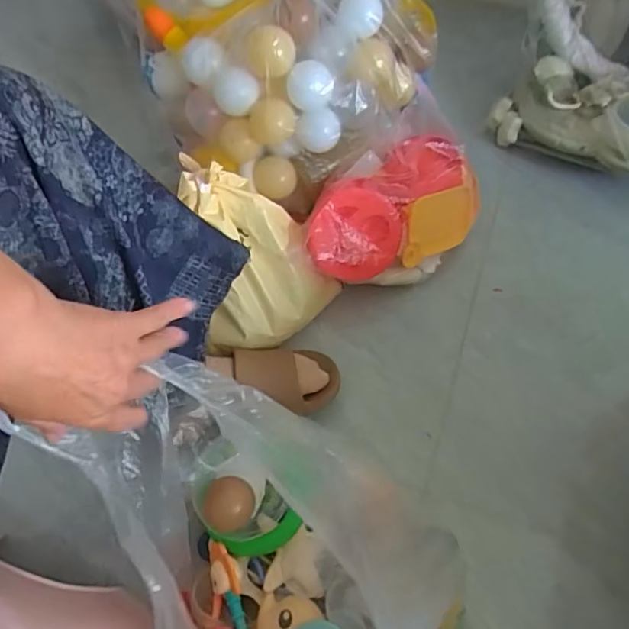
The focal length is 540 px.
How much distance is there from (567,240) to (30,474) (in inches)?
30.57

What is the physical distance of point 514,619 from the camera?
0.568 metres

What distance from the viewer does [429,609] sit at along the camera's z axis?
1.219 ft

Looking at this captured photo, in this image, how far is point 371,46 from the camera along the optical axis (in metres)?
0.624

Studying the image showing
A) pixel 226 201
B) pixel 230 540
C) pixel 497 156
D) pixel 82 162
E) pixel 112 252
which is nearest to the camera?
pixel 82 162

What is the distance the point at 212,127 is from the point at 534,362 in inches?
19.79

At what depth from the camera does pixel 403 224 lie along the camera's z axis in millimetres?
669

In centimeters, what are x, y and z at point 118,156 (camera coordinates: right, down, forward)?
(-16.9, -13.7, 46.9)

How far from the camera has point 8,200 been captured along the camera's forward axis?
372 millimetres

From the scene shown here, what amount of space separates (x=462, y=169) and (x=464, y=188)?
0.025 m

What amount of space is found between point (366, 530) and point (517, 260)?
478 mm

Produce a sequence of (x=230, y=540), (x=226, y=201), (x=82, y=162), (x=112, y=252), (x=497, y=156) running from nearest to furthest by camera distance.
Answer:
(x=82, y=162), (x=112, y=252), (x=230, y=540), (x=226, y=201), (x=497, y=156)

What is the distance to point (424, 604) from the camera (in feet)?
1.224

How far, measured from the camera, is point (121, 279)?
0.486 meters

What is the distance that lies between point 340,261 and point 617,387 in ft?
1.228

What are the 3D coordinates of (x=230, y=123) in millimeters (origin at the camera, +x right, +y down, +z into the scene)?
(-100, -229, 648)

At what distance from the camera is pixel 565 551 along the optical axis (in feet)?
1.983

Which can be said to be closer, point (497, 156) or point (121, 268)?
point (121, 268)

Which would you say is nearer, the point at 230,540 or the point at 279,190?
the point at 230,540

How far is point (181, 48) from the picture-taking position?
64.4 cm

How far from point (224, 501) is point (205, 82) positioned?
18.67 inches

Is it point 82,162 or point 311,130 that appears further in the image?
point 311,130

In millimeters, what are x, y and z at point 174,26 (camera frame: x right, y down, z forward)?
(-167, -344, 646)
